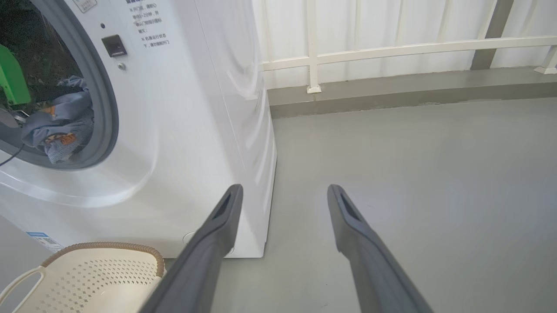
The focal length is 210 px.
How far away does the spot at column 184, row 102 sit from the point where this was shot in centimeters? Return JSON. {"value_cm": 24.0}
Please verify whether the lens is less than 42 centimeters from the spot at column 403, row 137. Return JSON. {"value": false}
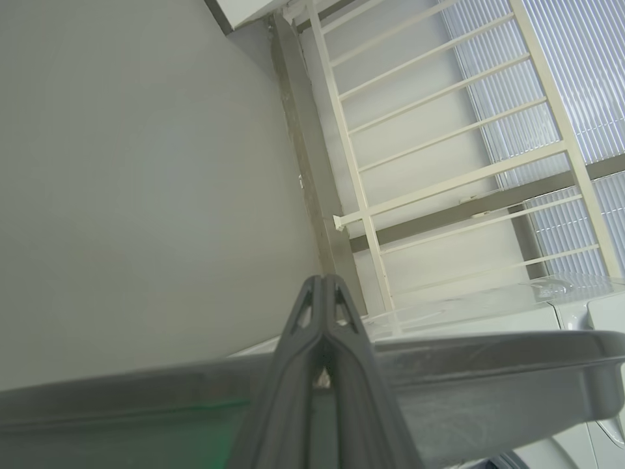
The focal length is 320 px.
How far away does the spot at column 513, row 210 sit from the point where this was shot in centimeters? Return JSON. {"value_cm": 108.1}
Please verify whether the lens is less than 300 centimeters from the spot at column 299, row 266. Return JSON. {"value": true}
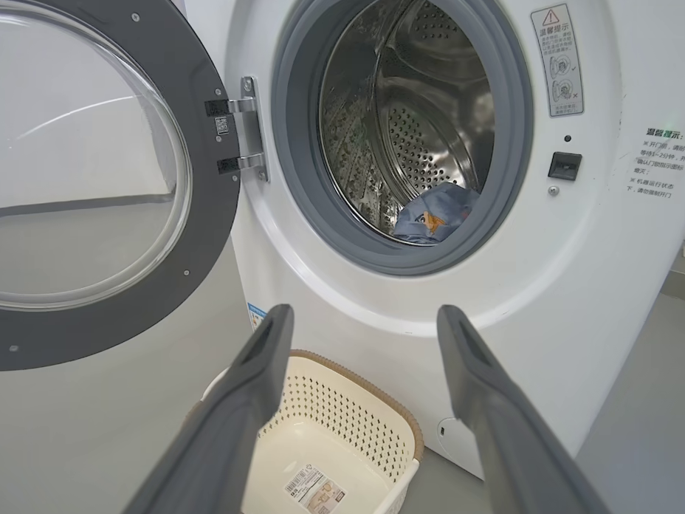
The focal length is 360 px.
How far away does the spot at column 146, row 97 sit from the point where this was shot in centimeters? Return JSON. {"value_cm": 39.3}
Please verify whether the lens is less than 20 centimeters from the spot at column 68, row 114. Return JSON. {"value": false}
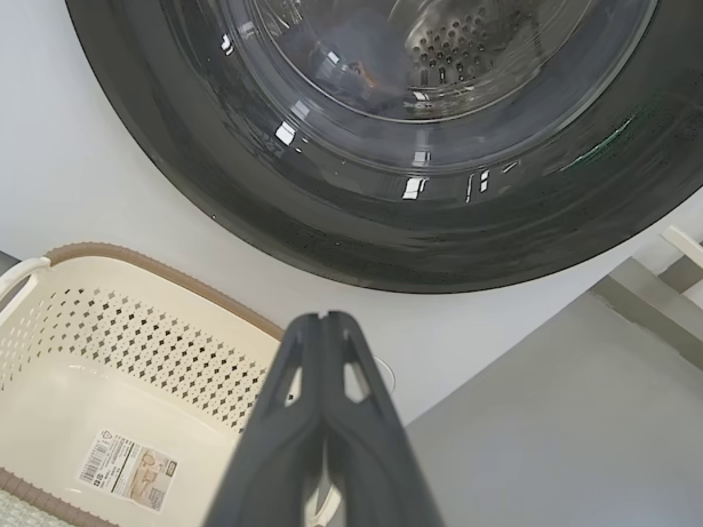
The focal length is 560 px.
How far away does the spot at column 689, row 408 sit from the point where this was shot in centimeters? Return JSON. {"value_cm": 130.4}
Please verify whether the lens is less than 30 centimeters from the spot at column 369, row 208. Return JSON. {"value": false}
